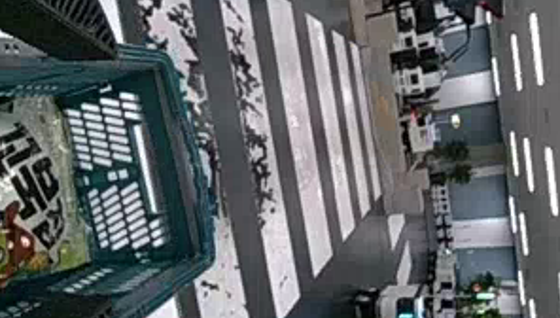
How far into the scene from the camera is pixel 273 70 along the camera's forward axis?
297.6 centimetres

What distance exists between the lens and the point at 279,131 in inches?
114.93

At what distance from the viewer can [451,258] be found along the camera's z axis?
11.666 metres

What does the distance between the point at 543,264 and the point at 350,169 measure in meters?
6.472

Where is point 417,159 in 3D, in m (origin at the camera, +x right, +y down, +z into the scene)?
(3.048, 0.028, 9.213)

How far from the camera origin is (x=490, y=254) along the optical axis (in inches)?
499.11

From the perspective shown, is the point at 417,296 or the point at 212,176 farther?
the point at 417,296

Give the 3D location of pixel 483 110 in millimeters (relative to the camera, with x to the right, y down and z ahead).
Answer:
(6096, -1441, 12484)

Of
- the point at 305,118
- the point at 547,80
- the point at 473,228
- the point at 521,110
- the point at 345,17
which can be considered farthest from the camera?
the point at 473,228

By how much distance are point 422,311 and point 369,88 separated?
144.46 inches

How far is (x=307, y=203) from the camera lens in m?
3.253

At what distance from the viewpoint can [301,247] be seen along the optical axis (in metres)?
3.017

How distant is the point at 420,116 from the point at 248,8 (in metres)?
6.937

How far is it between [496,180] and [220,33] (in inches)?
492.33

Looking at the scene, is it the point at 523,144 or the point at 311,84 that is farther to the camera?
the point at 523,144

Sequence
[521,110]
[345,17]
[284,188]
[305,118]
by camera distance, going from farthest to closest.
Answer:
[521,110] → [345,17] → [305,118] → [284,188]

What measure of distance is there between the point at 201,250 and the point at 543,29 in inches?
310.96

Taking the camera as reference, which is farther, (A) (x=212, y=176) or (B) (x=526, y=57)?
(B) (x=526, y=57)

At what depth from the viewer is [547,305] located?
28.474 ft

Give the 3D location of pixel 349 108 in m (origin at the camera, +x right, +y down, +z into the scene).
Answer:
(0.829, -0.602, 5.011)

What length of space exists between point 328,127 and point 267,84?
1.345 m

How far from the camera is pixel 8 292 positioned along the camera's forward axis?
1.137 feet

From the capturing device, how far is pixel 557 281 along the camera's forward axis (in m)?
7.644
